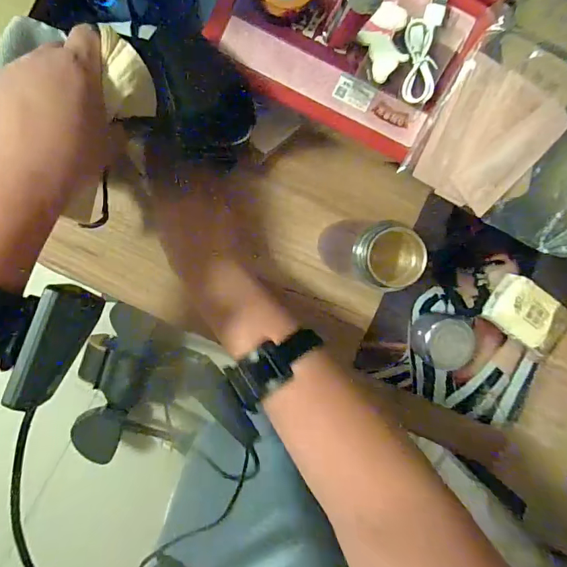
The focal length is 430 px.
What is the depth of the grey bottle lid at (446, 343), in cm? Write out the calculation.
Edges: (409, 342), (476, 342)
Physical size ≈ 6.9 cm
Size in the image = 476 - 409 = 67 px
Depth = focal length * physical size / size in the image = 430 * 6.9 / 67 = 44.3 cm
